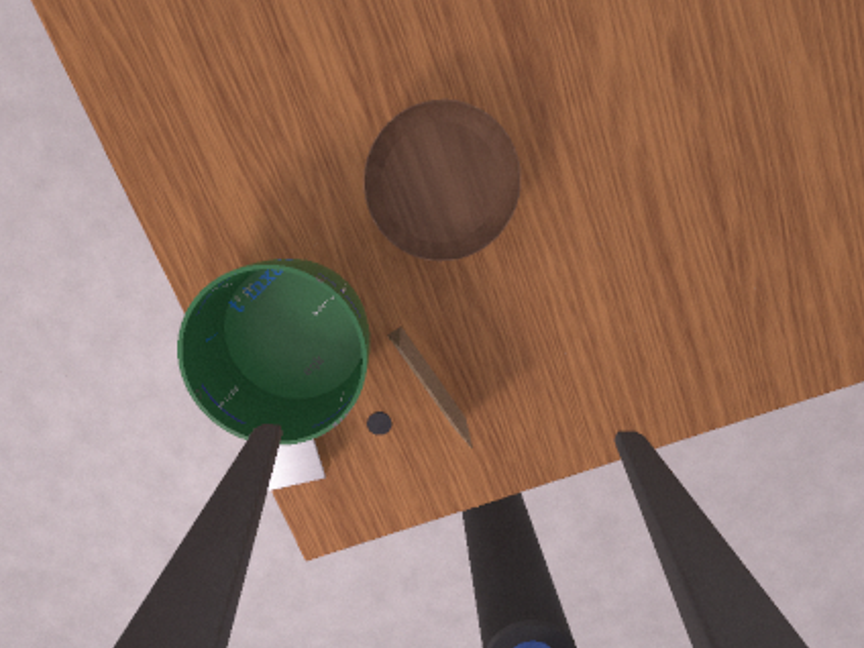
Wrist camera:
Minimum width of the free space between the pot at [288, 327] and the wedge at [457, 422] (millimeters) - 16mm
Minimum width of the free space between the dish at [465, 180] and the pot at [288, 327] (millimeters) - 49mm
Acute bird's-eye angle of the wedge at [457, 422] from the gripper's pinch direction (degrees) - 55°
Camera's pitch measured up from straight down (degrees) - 15°
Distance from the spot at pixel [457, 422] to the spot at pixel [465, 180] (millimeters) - 193mm
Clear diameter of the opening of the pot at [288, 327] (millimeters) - 130mm
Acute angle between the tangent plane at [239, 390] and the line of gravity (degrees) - 6°
